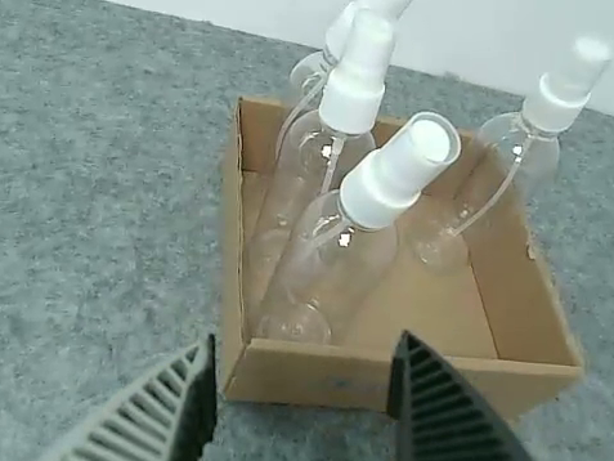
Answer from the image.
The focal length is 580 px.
Q1. Give the 3D distance separating the box at (359, 376) and point (592, 398).
A1. 6.7 inches.

Q2. Do you think the box at (359, 376) or point (367, 317) is closer to the camera?
A2. The box at (359, 376).

Q3. Looking at this photo, would you say point (48, 215) is nearer to the camera than point (122, 438)?
A3. No.

Q4. What is the Euclidean distance between point (367, 317) and point (277, 334)?
A4. 3.1 inches.

Q5. Estimate the camera's range to point (592, 398).
A5. 13.9 inches.

Q6. Okay, point (263, 192) versus point (277, 334): which one's closer to the camera?
A6. Point (277, 334).

